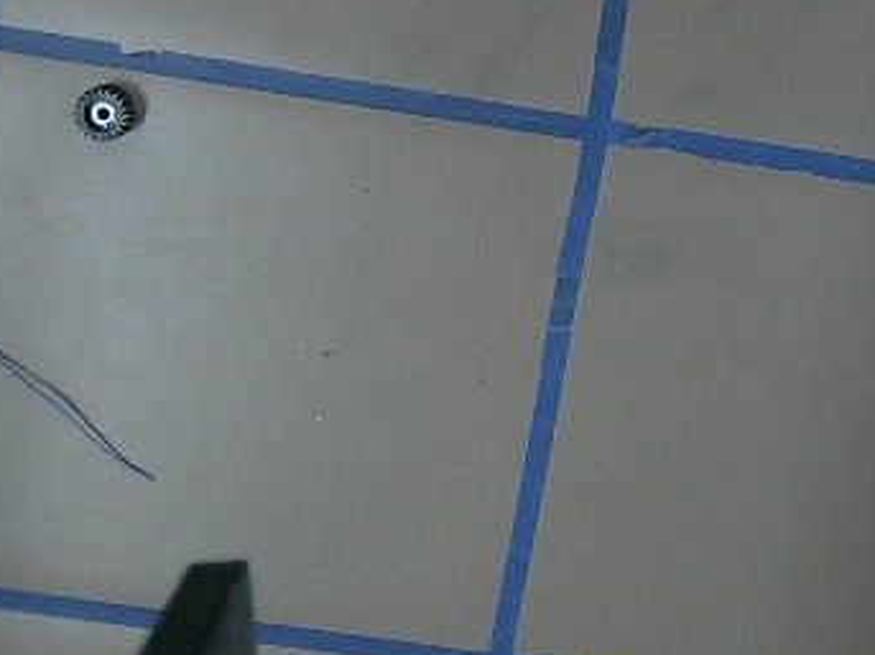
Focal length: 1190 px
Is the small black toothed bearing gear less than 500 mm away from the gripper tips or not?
Yep

